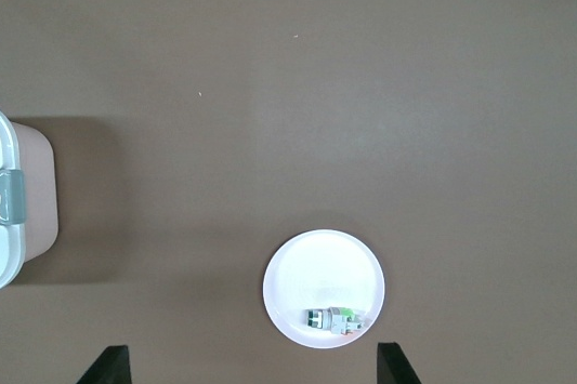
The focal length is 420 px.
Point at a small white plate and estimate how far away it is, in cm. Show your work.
Position in the image: (324, 268)
Edges: (263, 288), (383, 288)
Span in the image = 383 - 263 = 120 px
Actual span: about 18.3 cm
Depth = focal length * actual span / span in the image = 420 * 18.3 / 120 = 64.0 cm
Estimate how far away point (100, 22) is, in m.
0.62
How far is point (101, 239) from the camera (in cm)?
64.4
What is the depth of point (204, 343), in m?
0.66
